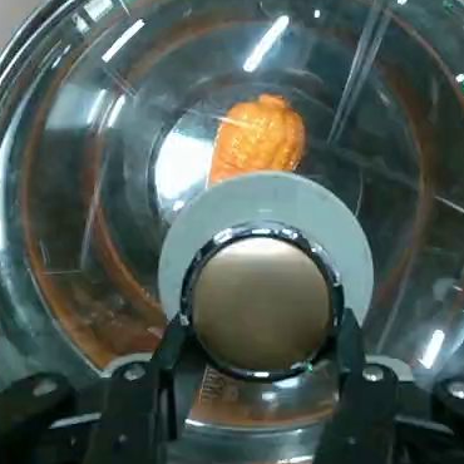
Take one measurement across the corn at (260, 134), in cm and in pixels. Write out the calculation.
Real span: about 4.5 cm
Opposite edges: (215, 142), (304, 128)
Apparent span = sqrt((304 - 215)^2 + (142 - 128)^2) = 90 px
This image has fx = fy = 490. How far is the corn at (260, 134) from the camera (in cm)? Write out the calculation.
Depth = focal length * real span / apparent span = 490 * 4.5 / 90 = 24.5 cm
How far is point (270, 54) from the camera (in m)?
0.225
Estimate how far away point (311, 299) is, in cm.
13.4
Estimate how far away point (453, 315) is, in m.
0.211
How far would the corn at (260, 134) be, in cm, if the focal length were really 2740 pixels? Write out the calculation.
Depth = focal length * real span / apparent span = 2740 * 4.5 / 90 = 137.0 cm
